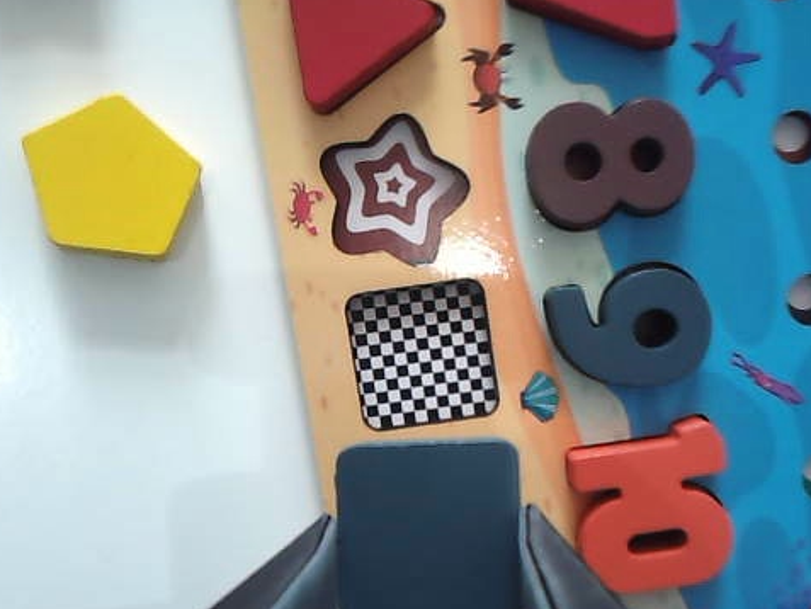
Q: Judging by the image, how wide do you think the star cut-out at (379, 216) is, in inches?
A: approx. 1.2 inches
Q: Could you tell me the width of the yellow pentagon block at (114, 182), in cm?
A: approx. 3.3 centimeters
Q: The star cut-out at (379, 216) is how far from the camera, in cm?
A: approx. 18.6 centimeters
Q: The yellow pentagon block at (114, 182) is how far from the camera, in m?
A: approx. 0.167 meters
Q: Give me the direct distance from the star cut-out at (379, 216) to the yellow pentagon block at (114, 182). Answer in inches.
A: approx. 2.3 inches
